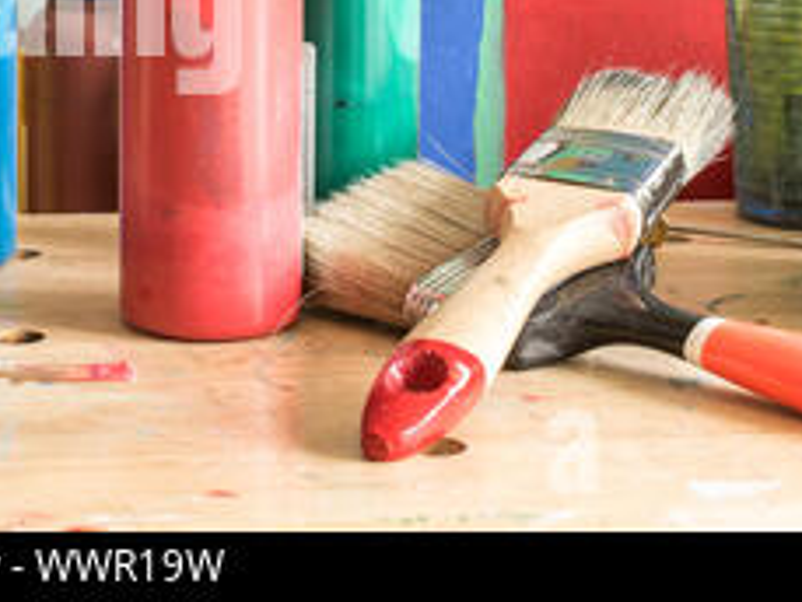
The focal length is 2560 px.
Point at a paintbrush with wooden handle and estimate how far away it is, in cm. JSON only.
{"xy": [548, 239], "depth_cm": 81.3}
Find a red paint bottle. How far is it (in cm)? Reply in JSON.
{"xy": [211, 89], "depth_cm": 82.7}
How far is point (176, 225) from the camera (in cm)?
83.4
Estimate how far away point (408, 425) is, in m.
0.741
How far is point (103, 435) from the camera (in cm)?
76.4
